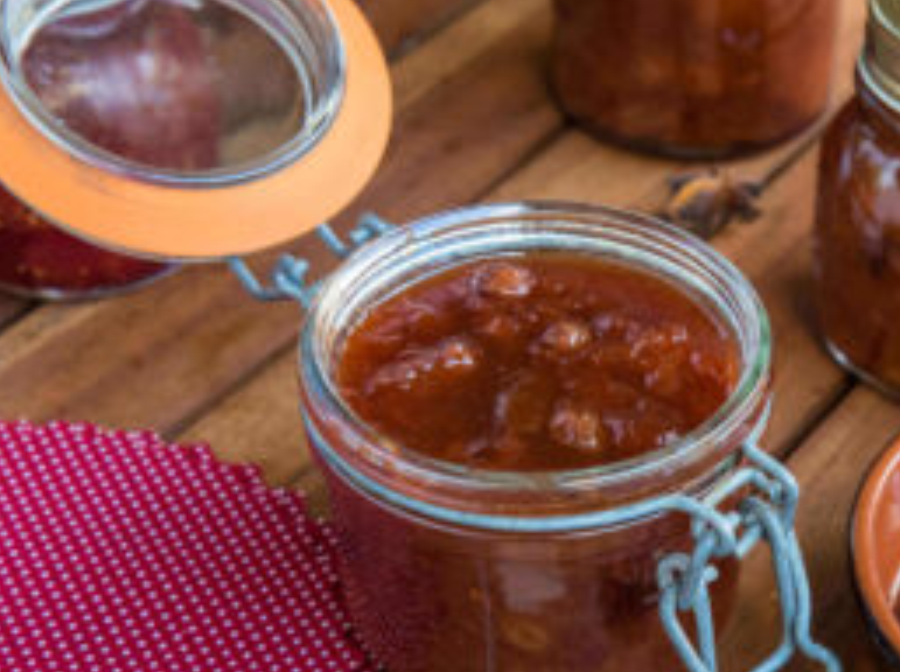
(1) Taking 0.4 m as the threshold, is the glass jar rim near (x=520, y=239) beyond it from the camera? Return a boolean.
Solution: true
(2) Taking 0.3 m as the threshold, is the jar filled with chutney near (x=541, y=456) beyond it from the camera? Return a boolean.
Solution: true
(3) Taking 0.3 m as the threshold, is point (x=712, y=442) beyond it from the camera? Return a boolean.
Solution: true
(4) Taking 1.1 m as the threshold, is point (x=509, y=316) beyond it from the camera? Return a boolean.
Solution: false
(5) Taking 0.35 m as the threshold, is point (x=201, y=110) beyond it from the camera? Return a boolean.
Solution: true
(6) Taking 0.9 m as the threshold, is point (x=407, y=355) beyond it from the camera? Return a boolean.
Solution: false
